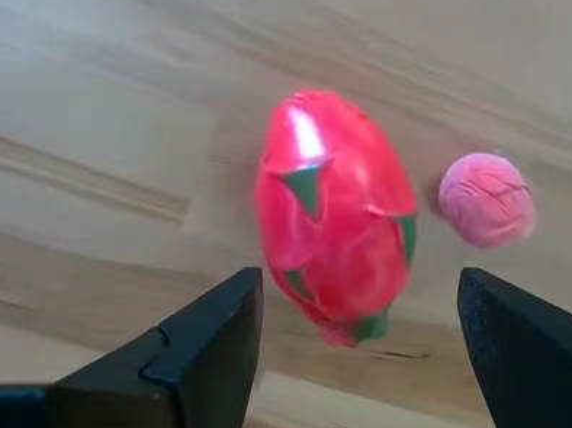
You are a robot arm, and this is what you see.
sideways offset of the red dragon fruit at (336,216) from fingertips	left by 8 millimetres
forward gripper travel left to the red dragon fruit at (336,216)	15 millimetres
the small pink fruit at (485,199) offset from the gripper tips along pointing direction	43 millimetres
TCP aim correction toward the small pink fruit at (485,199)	right by 39 millimetres and up by 8 millimetres
